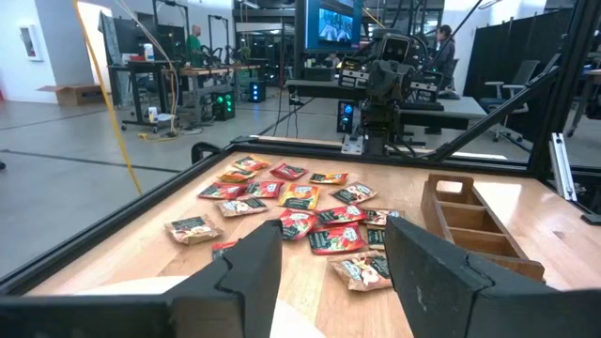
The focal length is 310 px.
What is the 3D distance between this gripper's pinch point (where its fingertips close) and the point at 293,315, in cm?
22.5

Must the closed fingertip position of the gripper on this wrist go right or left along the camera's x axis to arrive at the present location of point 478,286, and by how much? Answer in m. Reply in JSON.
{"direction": "right", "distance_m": 0.024}

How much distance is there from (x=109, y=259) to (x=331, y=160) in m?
0.51

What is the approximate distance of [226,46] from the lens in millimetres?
5028

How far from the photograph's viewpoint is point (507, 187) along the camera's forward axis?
2.045 ft

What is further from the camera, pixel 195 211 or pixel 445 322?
pixel 195 211

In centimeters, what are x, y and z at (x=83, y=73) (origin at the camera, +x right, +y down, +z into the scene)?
(-390.6, -174.7, 534.3)

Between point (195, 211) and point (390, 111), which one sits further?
point (390, 111)

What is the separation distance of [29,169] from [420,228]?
3.81 metres

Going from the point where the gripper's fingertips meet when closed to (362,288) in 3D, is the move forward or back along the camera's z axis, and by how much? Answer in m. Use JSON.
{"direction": "forward", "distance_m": 0.220}

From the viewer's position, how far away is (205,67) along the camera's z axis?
4.84m

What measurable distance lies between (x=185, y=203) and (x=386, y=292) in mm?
356

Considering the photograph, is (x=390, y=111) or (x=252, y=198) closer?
(x=252, y=198)

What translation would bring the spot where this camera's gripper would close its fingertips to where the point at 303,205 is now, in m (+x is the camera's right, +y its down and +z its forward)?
(-0.009, 0.037, 0.408)

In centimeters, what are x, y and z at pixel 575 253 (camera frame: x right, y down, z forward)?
(37.1, 11.2, 41.0)

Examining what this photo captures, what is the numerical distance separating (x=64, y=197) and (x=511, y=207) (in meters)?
2.87

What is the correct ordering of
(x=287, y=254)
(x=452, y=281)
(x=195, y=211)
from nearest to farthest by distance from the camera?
1. (x=452, y=281)
2. (x=287, y=254)
3. (x=195, y=211)

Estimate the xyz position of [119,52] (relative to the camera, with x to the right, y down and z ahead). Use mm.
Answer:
(-2384, -1560, 3916)

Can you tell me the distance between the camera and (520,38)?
3.92 meters

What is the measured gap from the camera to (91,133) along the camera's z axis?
405.8cm

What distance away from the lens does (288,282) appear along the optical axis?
34.4 centimetres

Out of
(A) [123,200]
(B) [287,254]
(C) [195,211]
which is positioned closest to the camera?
(B) [287,254]

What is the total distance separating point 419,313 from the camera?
0.08 meters

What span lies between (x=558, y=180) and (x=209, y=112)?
489.3 centimetres

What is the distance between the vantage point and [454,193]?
51.0 cm

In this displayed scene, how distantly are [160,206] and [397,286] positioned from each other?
493 millimetres

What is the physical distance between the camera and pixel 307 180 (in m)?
0.63
